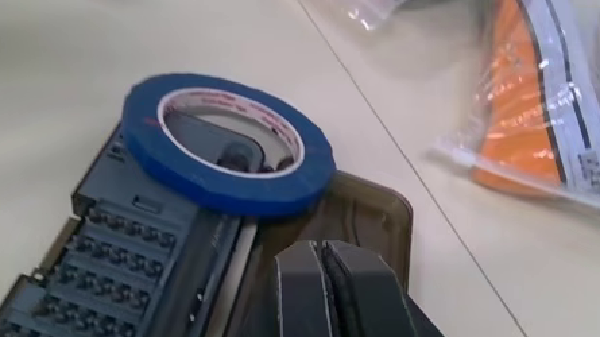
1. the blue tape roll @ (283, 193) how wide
0.109 m
